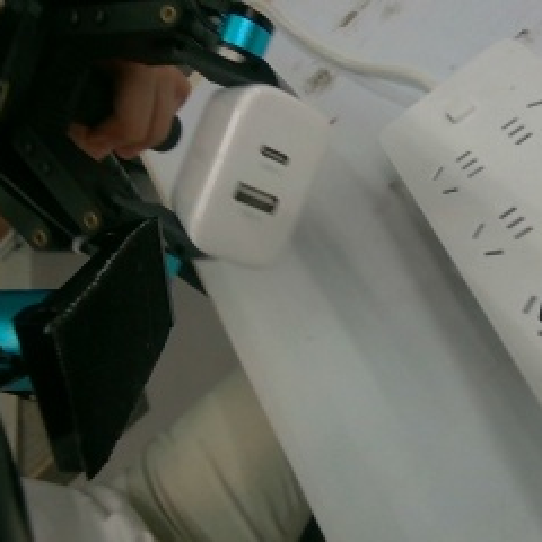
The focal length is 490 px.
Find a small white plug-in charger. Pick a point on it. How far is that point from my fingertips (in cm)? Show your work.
Where the fingertips would meet: at (356, 299), depth ≈ 11.2 cm
Small white plug-in charger: at (260, 141), depth ≈ 13.0 cm
Ahead = object depth − fingertip depth = 13.0 − 11.2 = 1.8 cm
Right of the fingertips ≈ -2.4 cm
Down from the fingertips ≈ -4.1 cm
Total distance = √(ahead² + right² + down²) = √(1.8² + (-2.4)² + (-4.1)²) = 5.1 cm
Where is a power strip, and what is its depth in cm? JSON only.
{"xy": [513, 154], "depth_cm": 22.2}
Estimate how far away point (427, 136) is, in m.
0.257
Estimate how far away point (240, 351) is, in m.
0.309
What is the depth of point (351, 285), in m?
0.282
